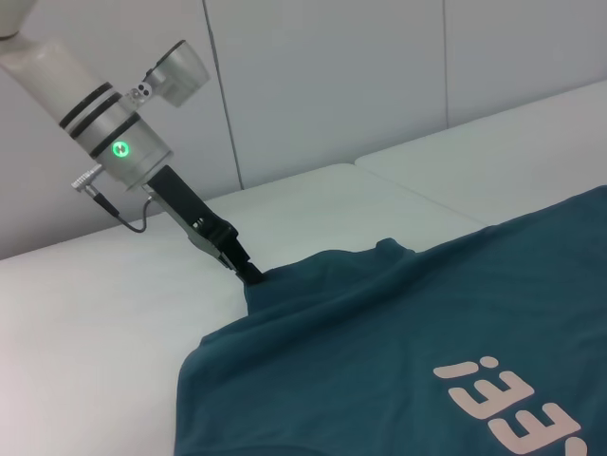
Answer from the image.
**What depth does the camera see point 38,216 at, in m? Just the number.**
0.783

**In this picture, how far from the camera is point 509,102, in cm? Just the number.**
103.9

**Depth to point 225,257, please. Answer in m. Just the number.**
0.561

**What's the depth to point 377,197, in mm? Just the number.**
775

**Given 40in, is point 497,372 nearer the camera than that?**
Yep

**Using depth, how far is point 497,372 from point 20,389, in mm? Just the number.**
394

